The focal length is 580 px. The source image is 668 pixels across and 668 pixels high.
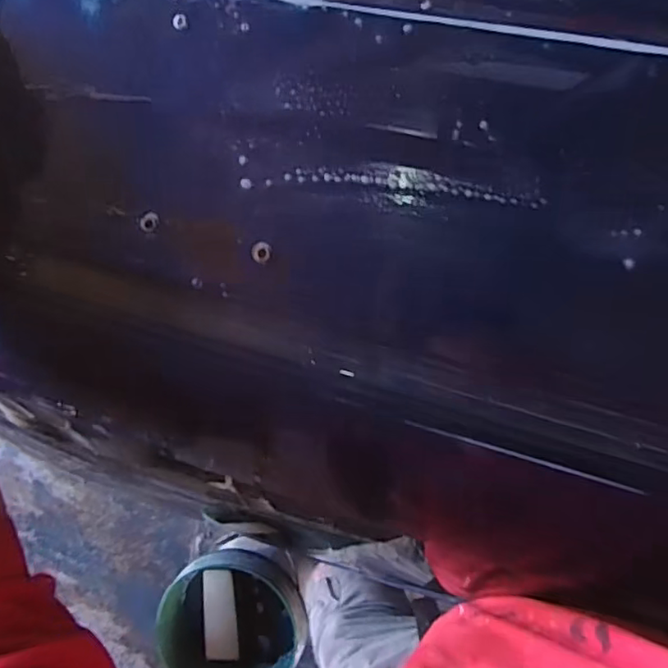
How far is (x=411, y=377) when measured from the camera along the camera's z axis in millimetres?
363

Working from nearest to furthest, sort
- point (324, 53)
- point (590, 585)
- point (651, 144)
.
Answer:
point (651, 144) → point (324, 53) → point (590, 585)

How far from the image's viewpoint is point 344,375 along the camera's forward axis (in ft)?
1.20

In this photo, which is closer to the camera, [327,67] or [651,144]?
[651,144]

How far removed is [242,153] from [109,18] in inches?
4.91

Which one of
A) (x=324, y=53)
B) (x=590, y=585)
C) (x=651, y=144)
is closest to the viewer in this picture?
(x=651, y=144)

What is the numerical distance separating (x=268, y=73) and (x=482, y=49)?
0.12 meters

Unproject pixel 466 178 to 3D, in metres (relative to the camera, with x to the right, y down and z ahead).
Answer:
(0.075, -0.087, 0.337)

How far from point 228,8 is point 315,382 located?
229 millimetres

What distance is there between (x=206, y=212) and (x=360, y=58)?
12.6 centimetres

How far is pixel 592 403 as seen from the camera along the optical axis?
342 mm

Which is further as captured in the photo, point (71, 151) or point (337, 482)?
point (71, 151)

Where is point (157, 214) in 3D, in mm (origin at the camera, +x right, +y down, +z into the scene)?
(-111, -74, 376)

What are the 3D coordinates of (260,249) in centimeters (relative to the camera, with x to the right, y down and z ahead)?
(-4.4, -5.0, 35.8)

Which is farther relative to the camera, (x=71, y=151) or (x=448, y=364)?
(x=71, y=151)

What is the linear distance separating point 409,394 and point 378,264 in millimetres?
82

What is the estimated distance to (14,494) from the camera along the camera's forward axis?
7.880 feet

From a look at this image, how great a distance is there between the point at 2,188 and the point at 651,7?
17.21 inches

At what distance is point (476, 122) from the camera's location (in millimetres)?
333

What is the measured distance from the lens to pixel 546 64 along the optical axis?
326mm

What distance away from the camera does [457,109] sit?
335mm

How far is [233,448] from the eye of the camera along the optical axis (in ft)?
1.29

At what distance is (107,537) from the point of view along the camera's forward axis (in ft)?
8.03
